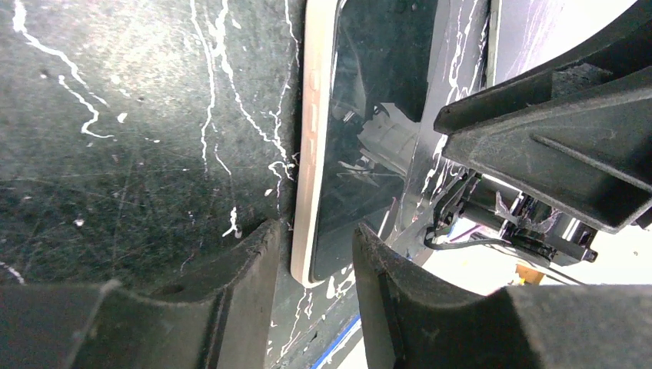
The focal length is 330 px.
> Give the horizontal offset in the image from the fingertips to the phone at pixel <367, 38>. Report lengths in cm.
Right 2.3 cm.
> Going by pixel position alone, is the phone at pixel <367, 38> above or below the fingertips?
Above.
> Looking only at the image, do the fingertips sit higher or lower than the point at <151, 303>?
Higher.
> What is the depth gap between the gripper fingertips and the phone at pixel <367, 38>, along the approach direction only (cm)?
5.9 cm.
